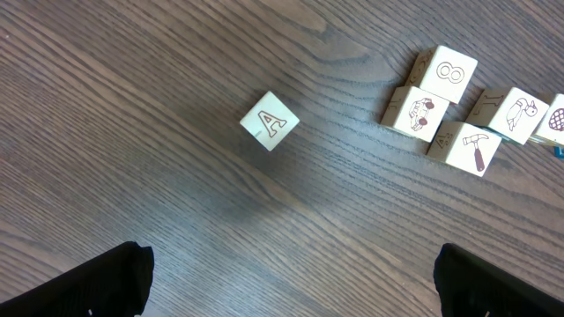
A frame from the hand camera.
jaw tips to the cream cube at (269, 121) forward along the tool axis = 11 cm
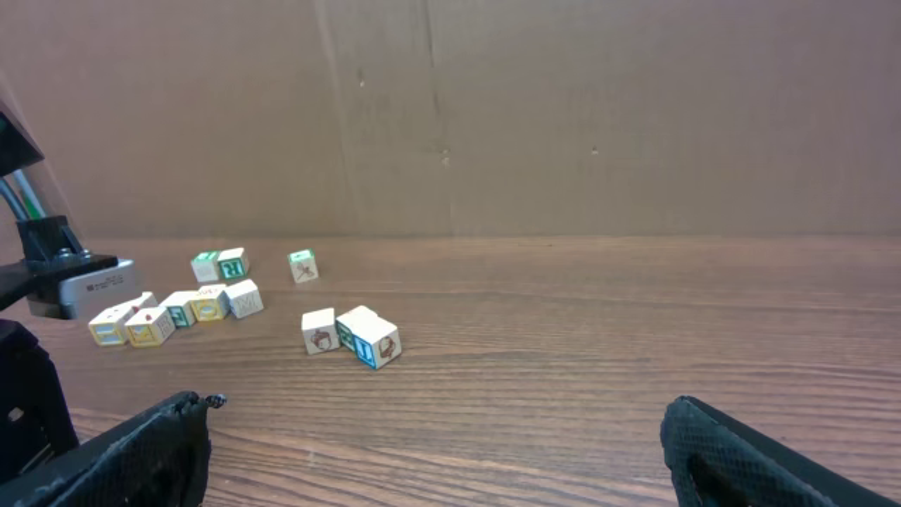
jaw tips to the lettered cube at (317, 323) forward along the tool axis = 29 cm
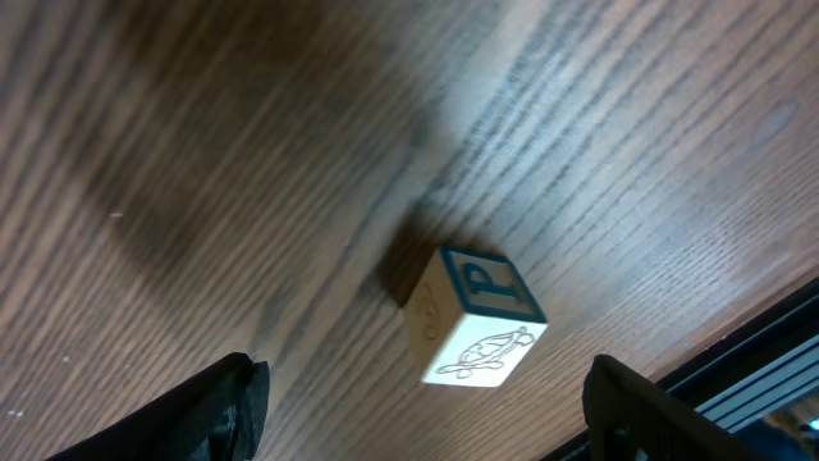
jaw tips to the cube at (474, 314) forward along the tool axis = 2 cm
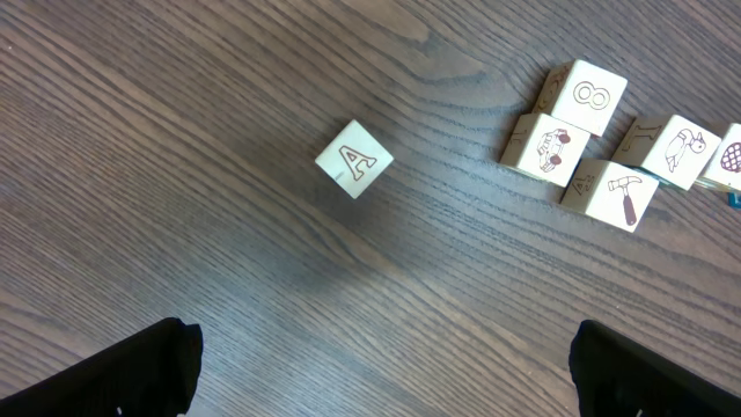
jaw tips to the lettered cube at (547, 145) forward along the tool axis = 12 cm
